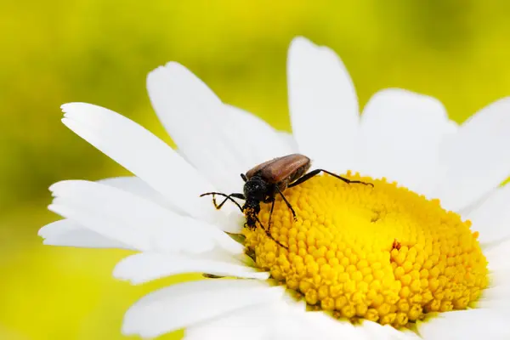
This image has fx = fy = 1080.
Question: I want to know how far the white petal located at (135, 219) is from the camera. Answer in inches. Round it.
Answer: 3 in.

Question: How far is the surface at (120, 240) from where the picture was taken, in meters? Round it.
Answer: 0.07 m.

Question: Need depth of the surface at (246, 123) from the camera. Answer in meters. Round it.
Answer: 0.10 m.

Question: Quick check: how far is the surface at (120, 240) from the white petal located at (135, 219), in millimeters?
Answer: 3 mm.

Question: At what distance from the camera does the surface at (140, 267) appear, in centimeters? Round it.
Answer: 7 cm.

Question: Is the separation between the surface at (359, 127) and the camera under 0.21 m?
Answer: Yes.

